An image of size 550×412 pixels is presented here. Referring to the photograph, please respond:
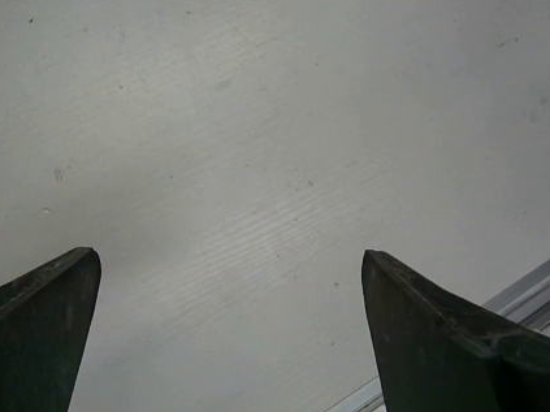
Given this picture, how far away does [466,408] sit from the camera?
0.265 ft

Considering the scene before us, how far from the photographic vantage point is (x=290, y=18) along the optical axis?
30.4 centimetres

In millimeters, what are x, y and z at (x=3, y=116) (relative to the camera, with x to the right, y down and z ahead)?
(-139, -46, 252)

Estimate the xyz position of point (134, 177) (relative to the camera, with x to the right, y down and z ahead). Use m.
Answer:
(-0.077, -0.016, 0.277)

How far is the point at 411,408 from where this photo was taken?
0.351 feet

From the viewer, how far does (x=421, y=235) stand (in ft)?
1.12

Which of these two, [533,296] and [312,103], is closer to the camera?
[312,103]

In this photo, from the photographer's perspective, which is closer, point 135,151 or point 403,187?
point 135,151

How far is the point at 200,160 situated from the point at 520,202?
231mm

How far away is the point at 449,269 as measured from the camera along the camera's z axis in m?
0.35

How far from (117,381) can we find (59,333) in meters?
0.18

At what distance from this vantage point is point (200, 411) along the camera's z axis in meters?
0.29

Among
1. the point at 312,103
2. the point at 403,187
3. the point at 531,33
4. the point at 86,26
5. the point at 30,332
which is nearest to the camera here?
the point at 30,332

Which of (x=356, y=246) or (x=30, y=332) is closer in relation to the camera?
(x=30, y=332)

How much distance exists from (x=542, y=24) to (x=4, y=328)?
39.7cm

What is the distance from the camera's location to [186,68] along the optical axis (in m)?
0.28

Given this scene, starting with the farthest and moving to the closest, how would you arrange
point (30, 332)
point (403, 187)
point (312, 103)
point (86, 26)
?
point (403, 187)
point (312, 103)
point (86, 26)
point (30, 332)

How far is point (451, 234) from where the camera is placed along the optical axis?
1.150ft

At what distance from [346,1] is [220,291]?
7.58 inches

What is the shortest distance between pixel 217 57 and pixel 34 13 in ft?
0.33

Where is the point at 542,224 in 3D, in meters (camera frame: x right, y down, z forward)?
(0.193, 0.013, 0.377)

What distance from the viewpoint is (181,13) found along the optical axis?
282mm

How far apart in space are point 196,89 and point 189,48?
0.02 meters
